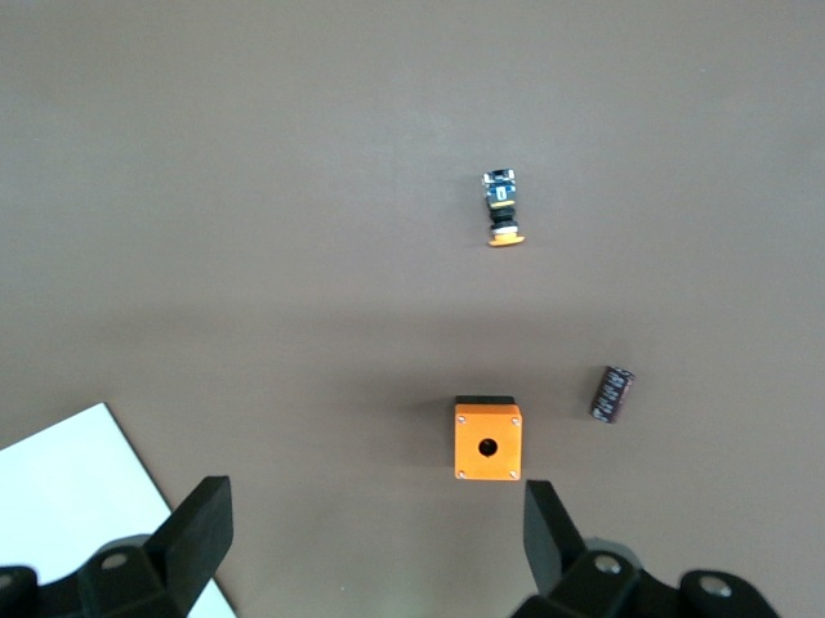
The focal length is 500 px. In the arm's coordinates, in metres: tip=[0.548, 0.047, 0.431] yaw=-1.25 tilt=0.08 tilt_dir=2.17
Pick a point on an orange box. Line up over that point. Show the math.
Orange box: pixel (487, 421)
Going straight down, the gripper lands at: (432, 310)
Gap right in the image ≈ 0.062 m
Gap up in the image ≈ -0.118 m
Image right, in the arm's axes = (cos(yaw), sin(yaw)) = (cos(-1.25), sin(-1.25)) = (0.315, -0.949)
Image up, in the arm's axes = (-sin(yaw), cos(yaw)) = (0.949, 0.315)
Move = gap right × image right + gap up × image up = 0.062 × (0.315, -0.949) + (-0.118) × (0.949, 0.315) = (-0.092, -0.096) m
New position = tip + move = (0.548, 0.047) + (-0.092, -0.096) = (0.456, -0.049) m
Distance to move = √((-0.092)² + (-0.096)²) = 0.133 m
Lined up to begin with (within 0.02 m)? 0.133 ≥ 0.02, so no
